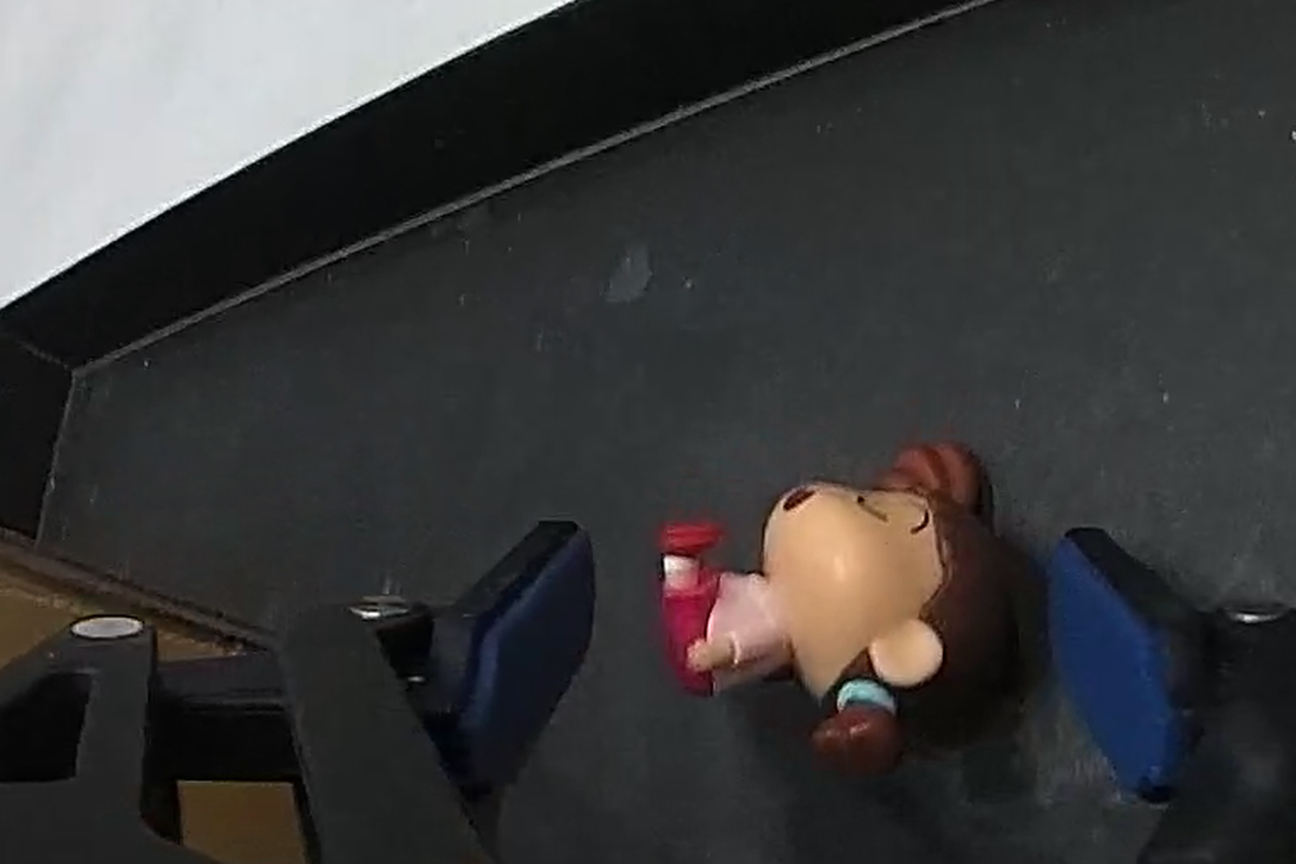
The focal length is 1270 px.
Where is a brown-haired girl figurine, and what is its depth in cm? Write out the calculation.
Location: (890, 586)
Endpoints: (809, 485), (899, 758)
Span in the image = √((899 - 809)² + (758 - 485)²) = 287 px
Actual span ≈ 3.4 cm
Depth = focal length × actual span / span in the image = 1270 × 3.4 / 287 = 15.0 cm
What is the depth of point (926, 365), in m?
0.187
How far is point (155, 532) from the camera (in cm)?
27.0
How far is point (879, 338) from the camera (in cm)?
19.2
